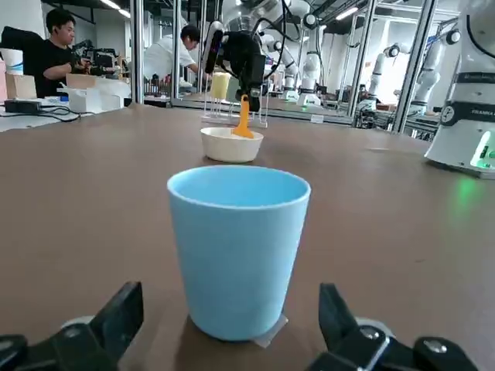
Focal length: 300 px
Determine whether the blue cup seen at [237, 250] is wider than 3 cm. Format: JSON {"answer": true}
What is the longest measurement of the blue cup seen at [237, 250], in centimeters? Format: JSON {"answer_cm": 10}
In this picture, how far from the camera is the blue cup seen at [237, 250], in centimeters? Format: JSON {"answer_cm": 13}
